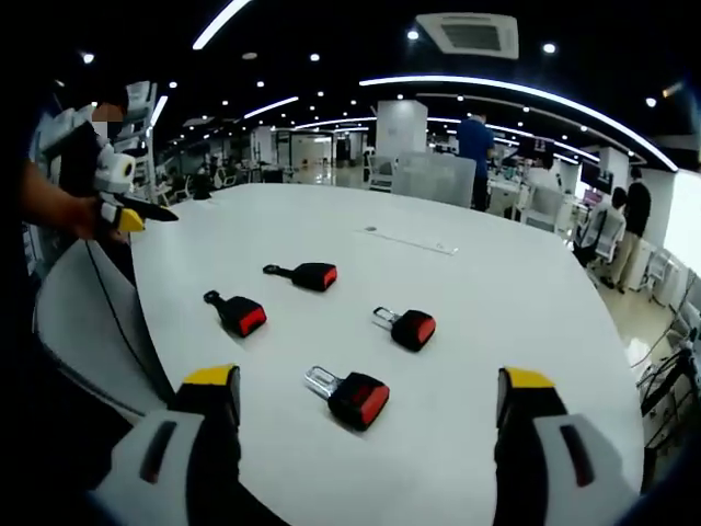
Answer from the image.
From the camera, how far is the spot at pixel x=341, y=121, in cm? I'd say 583.1 centimeters.
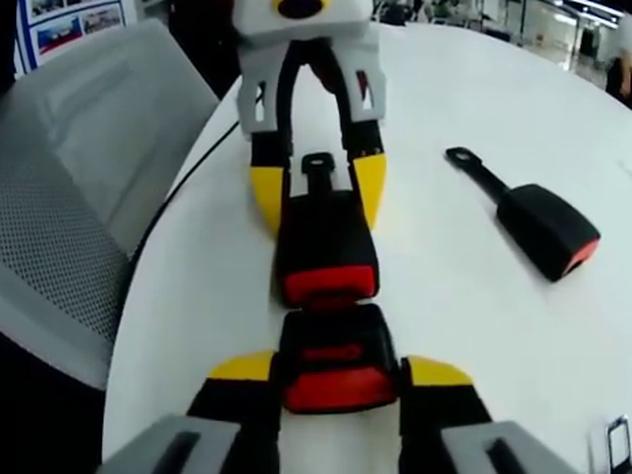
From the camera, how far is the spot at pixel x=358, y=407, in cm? I'd say 10.3 centimeters.
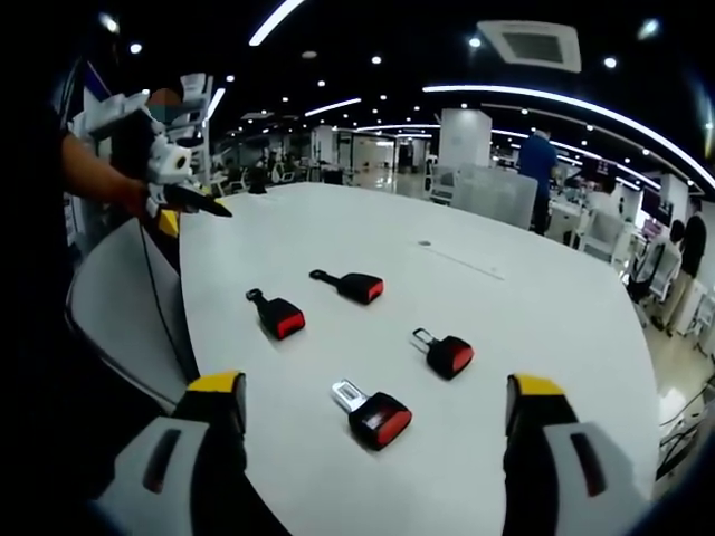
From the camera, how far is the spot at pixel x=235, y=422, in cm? I'd say 7.0 centimeters.
